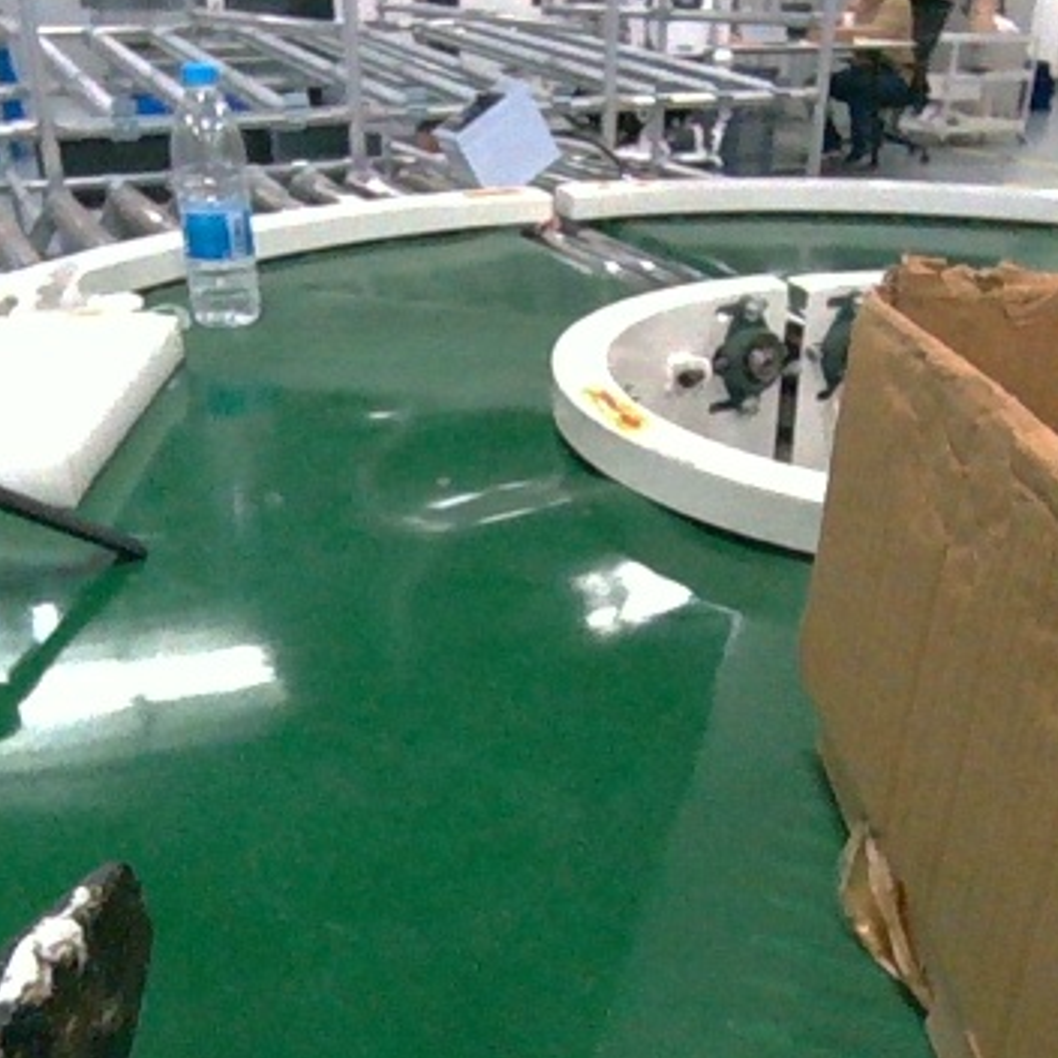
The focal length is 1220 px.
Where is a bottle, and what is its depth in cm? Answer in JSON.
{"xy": [205, 145], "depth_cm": 102.2}
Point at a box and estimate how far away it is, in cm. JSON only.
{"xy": [993, 674], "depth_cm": 30.9}
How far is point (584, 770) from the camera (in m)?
0.49
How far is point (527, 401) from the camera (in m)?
0.90
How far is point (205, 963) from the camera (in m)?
0.40
